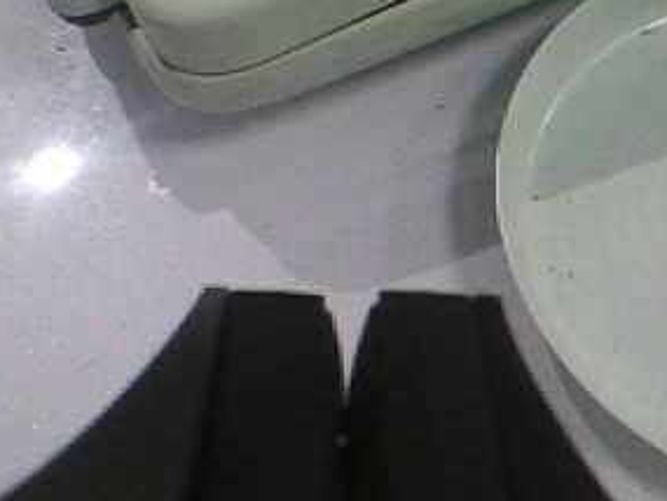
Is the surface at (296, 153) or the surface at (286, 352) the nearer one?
Closer: the surface at (286, 352)
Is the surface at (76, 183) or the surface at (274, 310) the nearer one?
Closer: the surface at (274, 310)
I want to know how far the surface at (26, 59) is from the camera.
It's 16 inches away.
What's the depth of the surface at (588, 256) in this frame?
Estimated at 14 inches.
